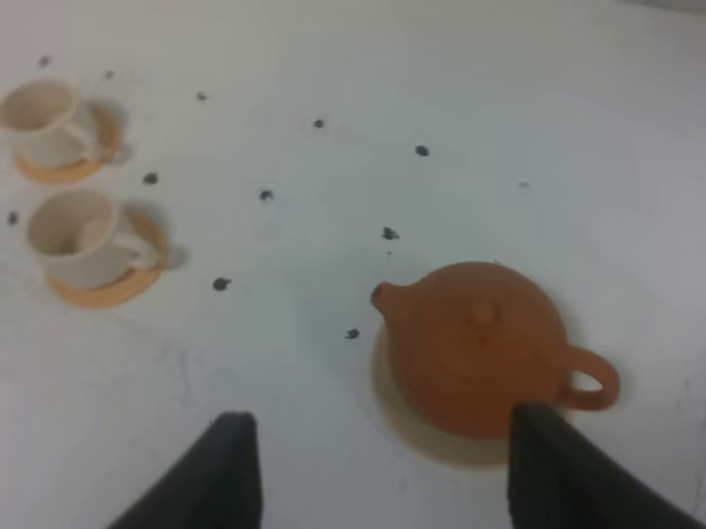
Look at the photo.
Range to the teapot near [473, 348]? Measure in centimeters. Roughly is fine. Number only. 30
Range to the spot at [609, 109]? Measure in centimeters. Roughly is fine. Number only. 46
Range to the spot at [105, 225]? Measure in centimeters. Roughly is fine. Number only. 40
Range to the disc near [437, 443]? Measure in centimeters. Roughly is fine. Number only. 34
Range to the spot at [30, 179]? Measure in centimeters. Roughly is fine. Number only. 46
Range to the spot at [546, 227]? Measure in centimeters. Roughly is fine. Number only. 41
